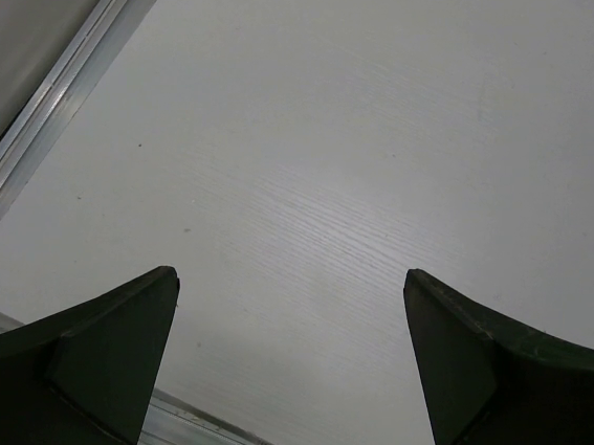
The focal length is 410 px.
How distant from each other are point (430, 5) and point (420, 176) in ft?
0.703

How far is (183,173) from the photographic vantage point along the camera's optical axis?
0.397 m

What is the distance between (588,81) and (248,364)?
0.483 metres

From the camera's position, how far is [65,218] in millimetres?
377

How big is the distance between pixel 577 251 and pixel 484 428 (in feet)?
1.328

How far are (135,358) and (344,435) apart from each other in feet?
0.925

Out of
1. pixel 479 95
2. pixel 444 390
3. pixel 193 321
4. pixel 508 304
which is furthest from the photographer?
pixel 479 95

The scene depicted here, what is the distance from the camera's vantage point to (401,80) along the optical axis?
44.4cm

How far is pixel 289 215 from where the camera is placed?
393mm

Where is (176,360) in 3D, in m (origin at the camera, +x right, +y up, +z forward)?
(-0.103, -0.118, 0.350)

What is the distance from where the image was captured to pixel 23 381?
71 mm

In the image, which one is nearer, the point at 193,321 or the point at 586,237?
the point at 193,321

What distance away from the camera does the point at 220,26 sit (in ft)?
1.460

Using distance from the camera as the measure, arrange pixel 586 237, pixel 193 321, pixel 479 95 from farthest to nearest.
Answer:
pixel 479 95
pixel 586 237
pixel 193 321

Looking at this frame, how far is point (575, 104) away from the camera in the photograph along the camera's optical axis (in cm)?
45.3

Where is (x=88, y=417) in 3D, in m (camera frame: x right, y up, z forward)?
(-0.047, -0.044, 0.091)

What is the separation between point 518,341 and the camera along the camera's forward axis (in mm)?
79

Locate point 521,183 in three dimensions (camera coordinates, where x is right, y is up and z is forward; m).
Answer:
(0.233, 0.040, 0.421)

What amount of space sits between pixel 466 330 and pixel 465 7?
50.0cm

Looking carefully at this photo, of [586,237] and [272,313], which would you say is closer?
[272,313]

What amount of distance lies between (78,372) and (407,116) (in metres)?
0.408

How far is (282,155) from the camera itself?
1.345 feet
